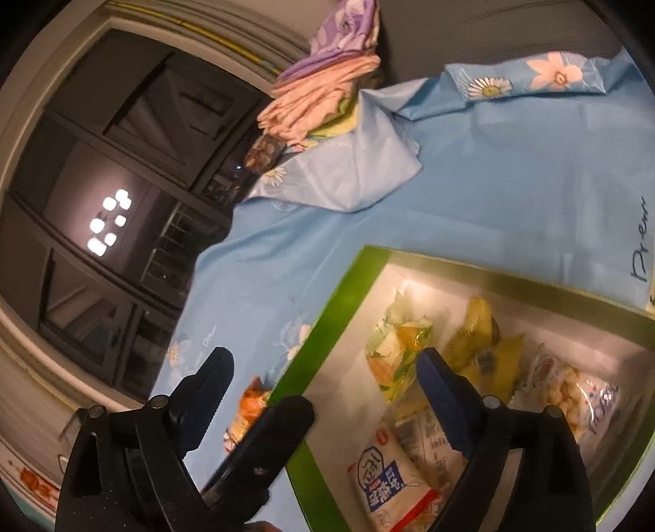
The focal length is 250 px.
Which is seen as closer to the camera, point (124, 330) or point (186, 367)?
point (186, 367)

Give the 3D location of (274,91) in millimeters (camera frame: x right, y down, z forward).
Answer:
(-153, -568, 599)

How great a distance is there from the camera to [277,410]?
9.2cm

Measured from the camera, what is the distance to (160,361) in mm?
1141

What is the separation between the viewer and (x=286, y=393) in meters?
0.250

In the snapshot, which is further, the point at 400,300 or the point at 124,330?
the point at 124,330

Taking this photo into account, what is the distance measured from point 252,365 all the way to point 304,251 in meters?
0.275

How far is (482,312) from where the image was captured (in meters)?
0.139

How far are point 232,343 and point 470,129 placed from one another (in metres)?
0.638

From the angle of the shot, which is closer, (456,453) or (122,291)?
(456,453)

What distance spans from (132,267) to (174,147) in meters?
0.633

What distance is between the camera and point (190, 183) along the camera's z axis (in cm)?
101.1

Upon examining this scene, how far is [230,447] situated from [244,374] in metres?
0.195

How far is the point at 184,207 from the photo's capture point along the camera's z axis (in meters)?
1.052

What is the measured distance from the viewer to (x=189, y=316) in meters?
0.587

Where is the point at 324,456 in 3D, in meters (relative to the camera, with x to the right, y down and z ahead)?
(-0.001, 0.163, 0.192)

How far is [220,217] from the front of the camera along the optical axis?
3.606 feet
